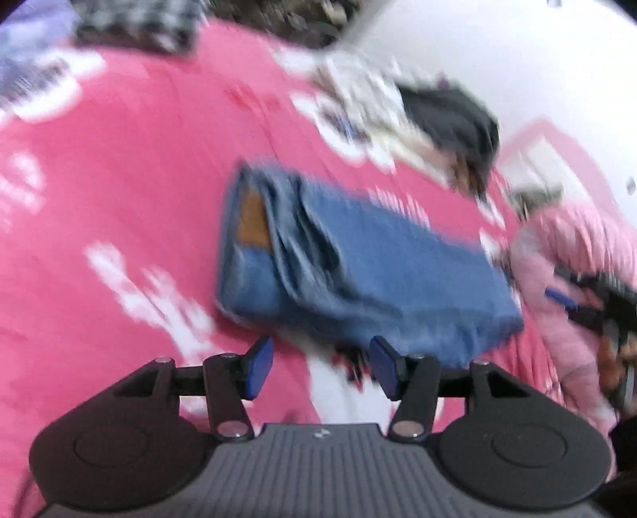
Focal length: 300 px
Of the spot at pixel (481, 151) and the pink floral bedspread @ (119, 179), which sits deeper in the scene?
the spot at pixel (481, 151)
Of the spot at pixel (522, 178) and the spot at pixel (405, 264), which sits deeper in the scene?
the spot at pixel (522, 178)
Of the spot at pixel (446, 420) and the spot at pixel (514, 79), which sits deeper in the scene?
the spot at pixel (514, 79)
Is the spot at pixel (196, 418) nearer than 200 millimetres to the camera or not?
yes
Is the camera more than 100 millimetres away from the spot at pixel (88, 247)?
yes
How much is the distance from the spot at pixel (481, 151) to the spot at pixel (522, 178)?
943 millimetres
How far is it from the pink floral bedspread @ (119, 179) over to the spot at pixel (88, 247)?
75 millimetres
